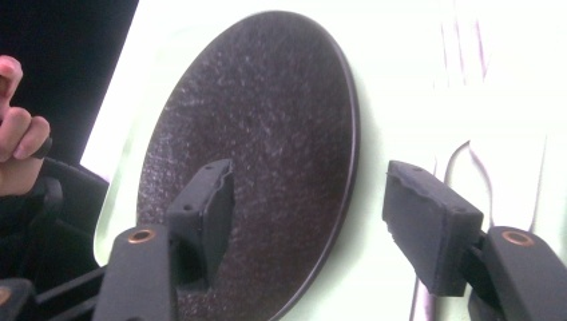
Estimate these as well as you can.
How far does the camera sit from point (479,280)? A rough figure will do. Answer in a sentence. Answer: The camera sees point (479,280) at a depth of 0.07 meters.
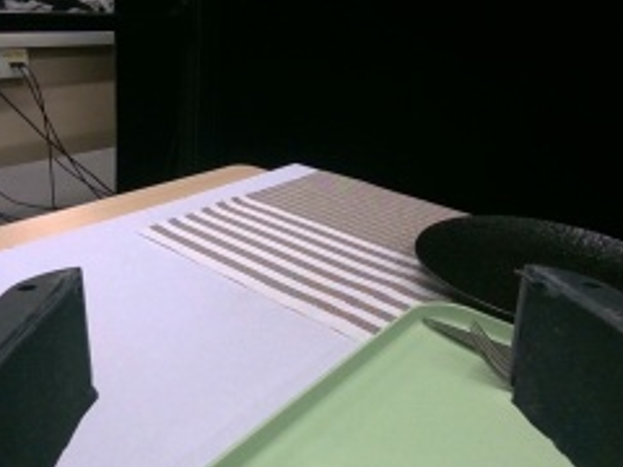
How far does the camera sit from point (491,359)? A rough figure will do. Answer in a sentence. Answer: The camera sees point (491,359) at a depth of 0.37 meters.
